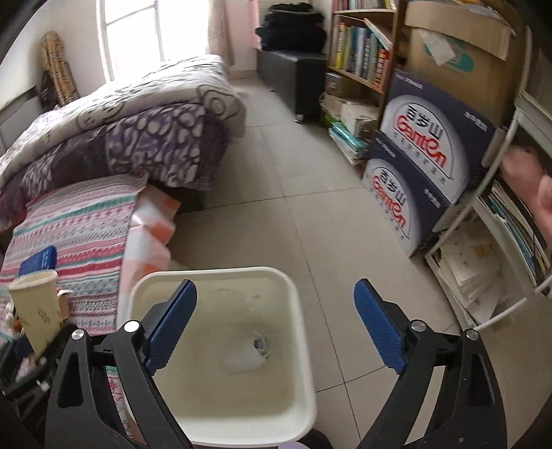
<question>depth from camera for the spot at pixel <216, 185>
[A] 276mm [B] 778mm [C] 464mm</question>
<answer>[B]</answer>
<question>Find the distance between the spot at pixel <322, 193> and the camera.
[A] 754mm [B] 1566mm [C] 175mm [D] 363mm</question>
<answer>[A]</answer>
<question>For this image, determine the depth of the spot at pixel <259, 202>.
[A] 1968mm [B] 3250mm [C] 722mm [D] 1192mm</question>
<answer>[C]</answer>
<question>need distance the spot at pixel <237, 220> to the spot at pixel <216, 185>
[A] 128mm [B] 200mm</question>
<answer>[B]</answer>
